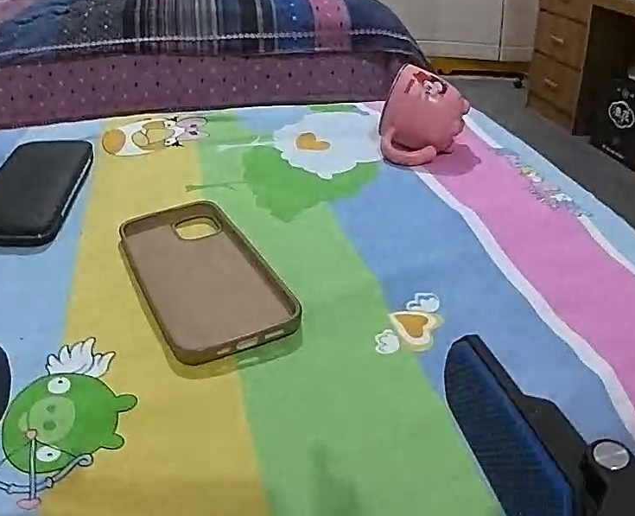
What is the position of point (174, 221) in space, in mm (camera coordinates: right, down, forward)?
(-106, -26, 386)

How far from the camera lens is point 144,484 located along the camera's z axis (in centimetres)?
21.0

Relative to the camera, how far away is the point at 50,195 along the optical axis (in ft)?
1.246

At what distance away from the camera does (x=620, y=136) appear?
1841mm

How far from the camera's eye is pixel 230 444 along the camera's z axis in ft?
0.770

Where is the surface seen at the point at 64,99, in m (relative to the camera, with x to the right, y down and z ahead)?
(-0.575, -0.358, 1.087)

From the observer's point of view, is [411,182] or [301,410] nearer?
[301,410]

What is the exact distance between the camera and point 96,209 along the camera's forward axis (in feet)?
1.294

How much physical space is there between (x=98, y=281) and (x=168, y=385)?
0.104 m

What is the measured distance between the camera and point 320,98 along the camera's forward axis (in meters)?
1.223

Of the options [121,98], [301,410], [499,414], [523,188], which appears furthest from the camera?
[121,98]

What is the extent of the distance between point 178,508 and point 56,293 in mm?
171

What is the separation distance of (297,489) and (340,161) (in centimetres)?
33.3

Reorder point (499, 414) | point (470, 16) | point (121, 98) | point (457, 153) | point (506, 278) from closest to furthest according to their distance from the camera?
point (499, 414)
point (506, 278)
point (457, 153)
point (121, 98)
point (470, 16)

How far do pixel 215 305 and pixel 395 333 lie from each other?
0.346 feet

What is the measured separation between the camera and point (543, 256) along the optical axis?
1.225ft

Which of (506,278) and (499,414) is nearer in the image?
(499,414)

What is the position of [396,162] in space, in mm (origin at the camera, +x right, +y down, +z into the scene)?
(75, -88, 491)

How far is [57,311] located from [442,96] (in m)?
0.380

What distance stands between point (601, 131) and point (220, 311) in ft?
6.919

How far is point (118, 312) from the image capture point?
0.300m

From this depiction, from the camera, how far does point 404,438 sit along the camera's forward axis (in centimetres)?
24.4
